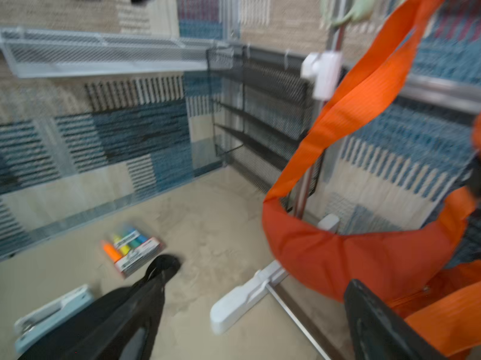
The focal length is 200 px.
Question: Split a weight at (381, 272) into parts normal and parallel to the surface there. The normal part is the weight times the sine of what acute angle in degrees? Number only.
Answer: 24

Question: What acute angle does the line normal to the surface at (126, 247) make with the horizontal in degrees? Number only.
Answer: 89

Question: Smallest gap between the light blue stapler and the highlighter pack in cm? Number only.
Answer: 5.5

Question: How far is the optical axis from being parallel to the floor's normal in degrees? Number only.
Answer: 54

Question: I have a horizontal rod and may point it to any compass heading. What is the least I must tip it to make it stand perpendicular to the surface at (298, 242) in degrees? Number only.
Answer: 45

